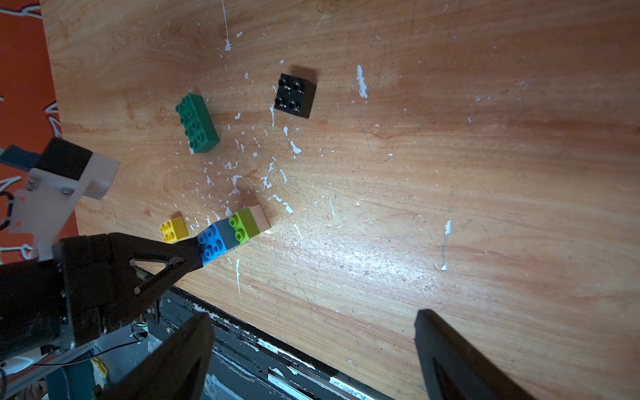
Straight-line range from the fingertips to the dark green brick near (197, 123): twenty-seven centimetres.
Straight-line range from the fingertips to the loose black brick near (294, 96): eighteen centimetres.
